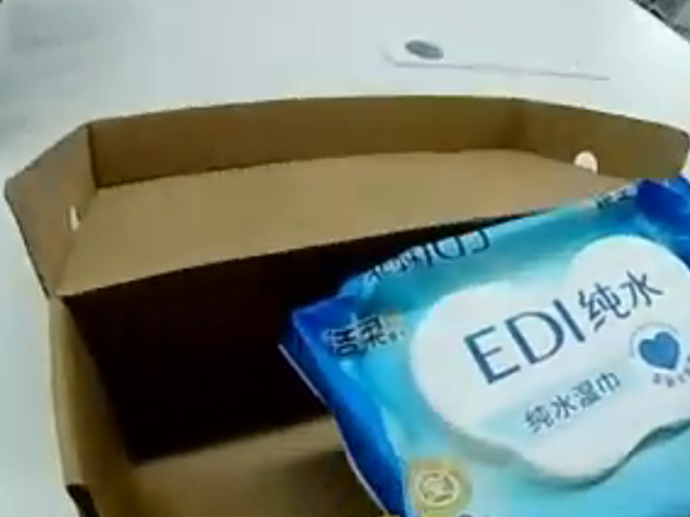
### The spot at (442, 201) is how far from the camera, in centimeters?
22.5 centimetres

### Is the spot at (405, 196) or the spot at (615, 293) the nearer one?
the spot at (615, 293)

### Where along the depth axis is the blue wet-wipe pack at (566, 354), counting from the camera, in centimeters?
14.4 centimetres

### camera to the spot at (427, 345) distance pls
[centimeters]
14.9 centimetres

